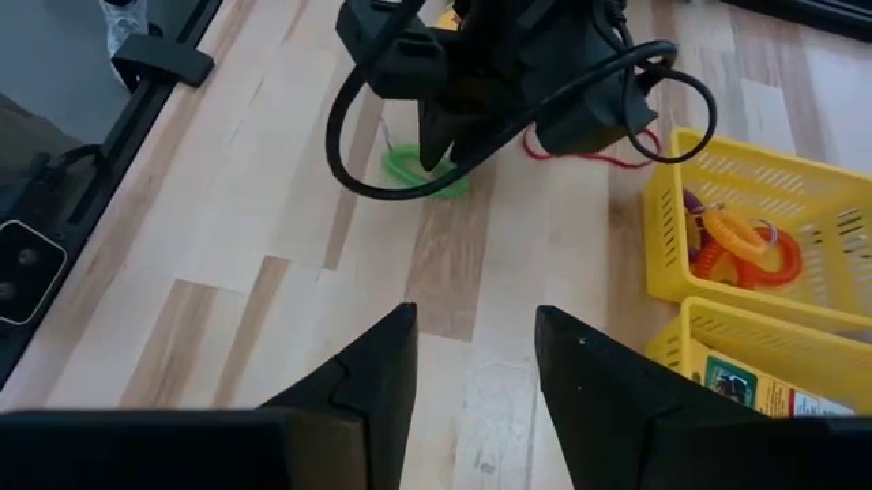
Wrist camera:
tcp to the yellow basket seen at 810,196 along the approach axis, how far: around 21.6 centimetres
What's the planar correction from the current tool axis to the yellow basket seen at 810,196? right by 26.1 centimetres, then down by 2.2 centimetres
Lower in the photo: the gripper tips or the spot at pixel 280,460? the spot at pixel 280,460
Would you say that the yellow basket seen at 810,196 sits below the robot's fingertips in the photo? no
